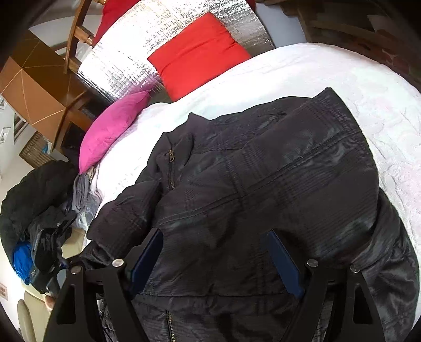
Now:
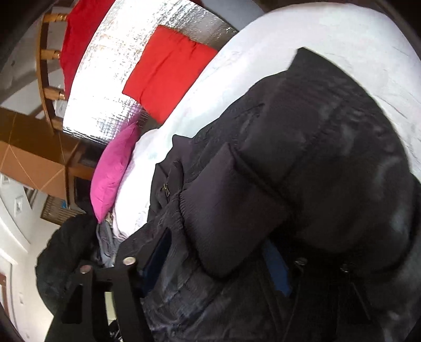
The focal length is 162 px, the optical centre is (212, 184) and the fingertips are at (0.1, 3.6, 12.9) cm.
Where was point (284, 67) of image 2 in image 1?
[311, 94]
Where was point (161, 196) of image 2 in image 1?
[163, 160]
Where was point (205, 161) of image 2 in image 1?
[221, 140]
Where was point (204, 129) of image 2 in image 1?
[225, 116]
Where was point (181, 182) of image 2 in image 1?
[189, 153]
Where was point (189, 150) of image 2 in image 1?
[205, 129]
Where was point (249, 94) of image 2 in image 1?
[274, 103]
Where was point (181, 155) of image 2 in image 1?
[194, 131]
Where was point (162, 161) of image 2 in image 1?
[170, 132]
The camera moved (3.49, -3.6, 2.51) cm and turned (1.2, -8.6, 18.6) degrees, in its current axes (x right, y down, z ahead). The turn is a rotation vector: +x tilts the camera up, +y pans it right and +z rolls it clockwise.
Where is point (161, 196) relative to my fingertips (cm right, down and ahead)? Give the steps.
In image 1: (163, 160)
Lens distortion: small
Corrected for the turn = (163, 160) rotated by (-1.2, 8.6, -18.6) degrees = (184, 177)
Disparity in x = 184 - 161 = 23 px
Pixels from centre = 184 - 212 = -28 px
Depth = (focal length × move right - pixels from centre × move ahead) / disparity = (162 × 3.49 - (-28) × 2.51) / 23 = (565.38 - (-70.28)) / 23 = 635.66 / 23 = 27.6 cm
Right of the camera ≈ -9.1 cm
Down from the camera ≈ 2.1 cm
Offset = (right, down, depth) - fingertips = (-9.1, 2.1, 27.6) - (0.1, 3.6, 12.9) = (-9.2, -1.5, 14.7) cm
Is that point where the fingertips would close? no
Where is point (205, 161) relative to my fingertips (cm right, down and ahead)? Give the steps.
In image 1: (221, 140)
Lens distortion: small
Corrected for the turn = (221, 140) rotated by (-1.2, 8.6, -18.6) degrees = (231, 139)
Disparity in x = 231 - 205 = 26 px
Pixels from centre = 231 - 212 = 19 px
Depth = (focal length × move right - pixels from centre × move ahead) / disparity = (162 × 3.49 - 19 × 2.51) / 26 = (565.38 - 47.69) / 26 = 517.69 / 26 = 19.9 cm
Right of the camera = (x - centre x) × depth / focal length = (205 - 212) × 19.9 / 162 = -0.9 cm
Down from the camera = (y - centre y) × depth / focal length = (161 - 184) × 19.9 / 162 = -2.8 cm
Offset = (right, down, depth) - fingertips = (-0.9, -2.8, 19.9) - (0.1, 3.6, 12.9) = (-1.0, -6.4, 7.0) cm
Is that point where the fingertips would close? no
